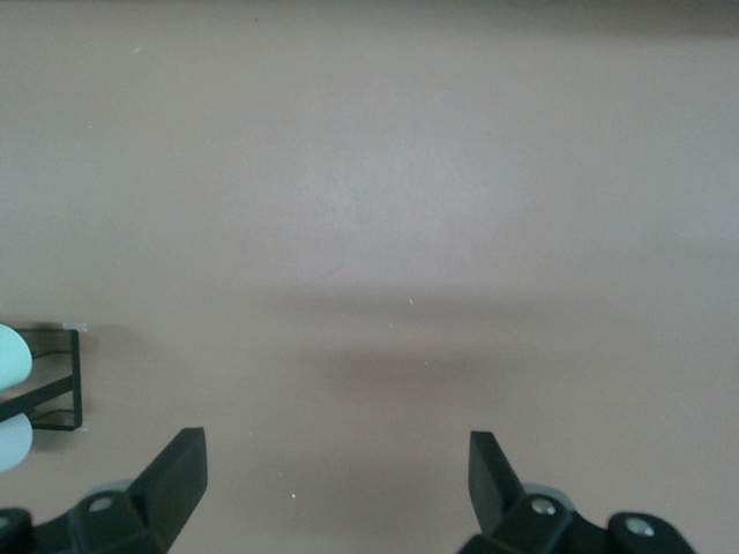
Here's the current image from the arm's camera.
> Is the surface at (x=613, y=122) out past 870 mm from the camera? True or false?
false
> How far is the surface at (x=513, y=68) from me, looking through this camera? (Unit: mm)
approximately 523 mm
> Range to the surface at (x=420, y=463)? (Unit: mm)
approximately 574 mm
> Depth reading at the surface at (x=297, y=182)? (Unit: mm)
approximately 545 mm
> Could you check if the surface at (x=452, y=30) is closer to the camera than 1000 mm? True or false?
true
